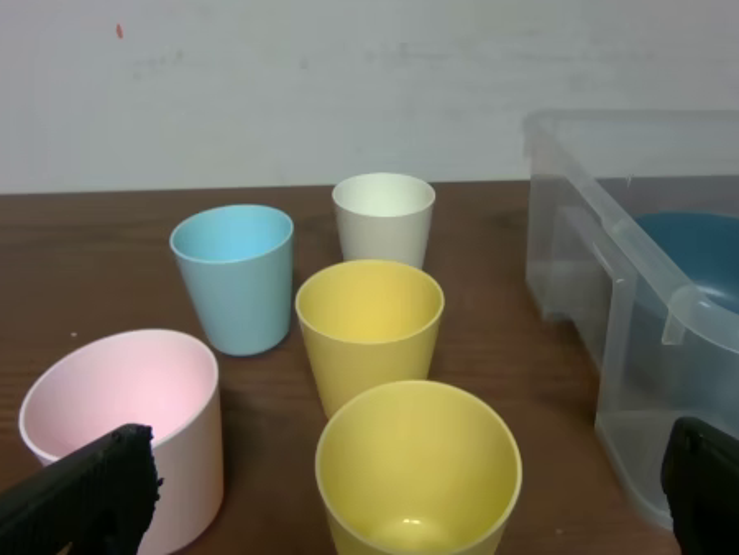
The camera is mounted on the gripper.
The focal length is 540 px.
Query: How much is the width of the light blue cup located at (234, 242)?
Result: 0.07 m wide.
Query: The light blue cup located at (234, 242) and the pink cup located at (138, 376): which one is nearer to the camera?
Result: Should be the pink cup.
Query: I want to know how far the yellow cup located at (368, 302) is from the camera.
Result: The depth is 0.32 m.
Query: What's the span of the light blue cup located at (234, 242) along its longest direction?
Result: I'd put the light blue cup located at (234, 242) at 0.10 m.
